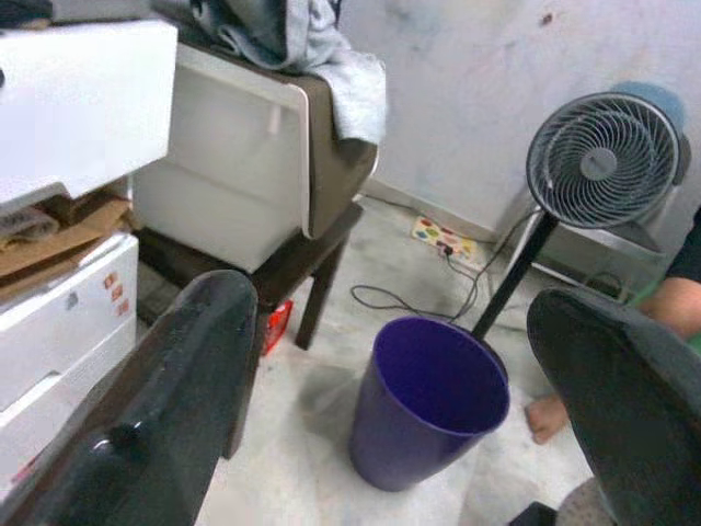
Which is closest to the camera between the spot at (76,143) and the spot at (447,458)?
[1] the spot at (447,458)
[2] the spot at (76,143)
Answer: 2
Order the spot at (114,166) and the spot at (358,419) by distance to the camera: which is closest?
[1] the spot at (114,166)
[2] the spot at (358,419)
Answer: 1
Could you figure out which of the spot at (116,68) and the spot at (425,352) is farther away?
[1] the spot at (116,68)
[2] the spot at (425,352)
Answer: 2
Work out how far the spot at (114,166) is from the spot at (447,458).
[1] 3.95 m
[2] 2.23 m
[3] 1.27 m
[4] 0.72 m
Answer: 4
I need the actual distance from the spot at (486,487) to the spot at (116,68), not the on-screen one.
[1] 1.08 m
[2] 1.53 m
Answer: 1
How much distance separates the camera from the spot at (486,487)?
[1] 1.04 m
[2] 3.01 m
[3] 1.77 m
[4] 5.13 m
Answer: 1
